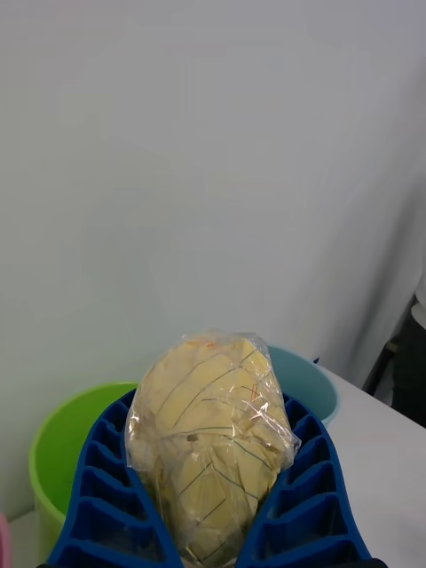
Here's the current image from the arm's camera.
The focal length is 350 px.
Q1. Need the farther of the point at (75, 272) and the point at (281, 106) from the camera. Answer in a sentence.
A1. Of the point at (75, 272) and the point at (281, 106), the one farther from the camera is the point at (281, 106).

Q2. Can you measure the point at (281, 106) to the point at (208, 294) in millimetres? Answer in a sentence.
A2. The real-world distance between the point at (281, 106) and the point at (208, 294) is approximately 280 millimeters.

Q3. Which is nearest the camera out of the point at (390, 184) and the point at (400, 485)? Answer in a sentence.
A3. Between the point at (390, 184) and the point at (400, 485), the one more in the foreground is the point at (400, 485).

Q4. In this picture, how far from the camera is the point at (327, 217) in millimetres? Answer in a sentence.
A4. Looking through the camera, the point at (327, 217) is about 677 millimeters away.

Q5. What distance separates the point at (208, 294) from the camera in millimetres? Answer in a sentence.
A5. Looking through the camera, the point at (208, 294) is about 521 millimeters away.

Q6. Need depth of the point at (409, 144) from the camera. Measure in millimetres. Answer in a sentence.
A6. The camera is separated from the point at (409, 144) by 809 millimeters.

